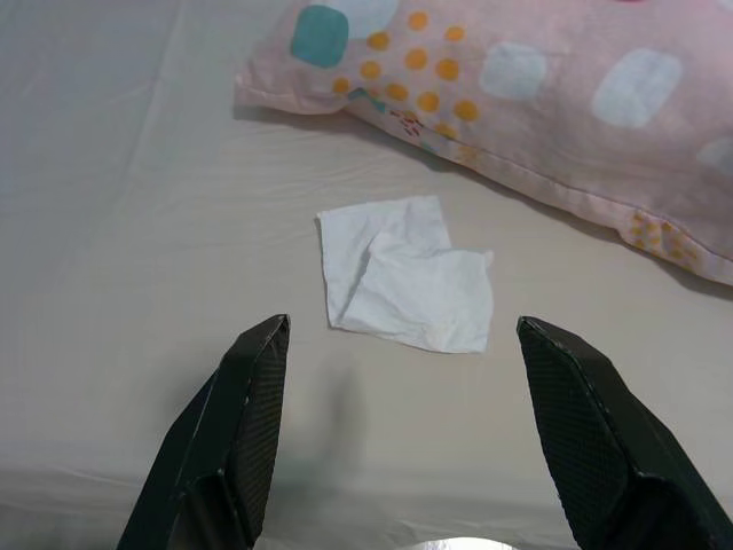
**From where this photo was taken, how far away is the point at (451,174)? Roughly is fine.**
15 in.

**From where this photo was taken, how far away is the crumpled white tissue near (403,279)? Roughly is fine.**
13 in.

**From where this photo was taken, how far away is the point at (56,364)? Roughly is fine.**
14 in.

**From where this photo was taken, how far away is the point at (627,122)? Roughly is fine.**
11 in.

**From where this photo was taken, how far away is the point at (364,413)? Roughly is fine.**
12 in.

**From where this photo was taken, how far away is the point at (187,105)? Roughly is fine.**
18 in.

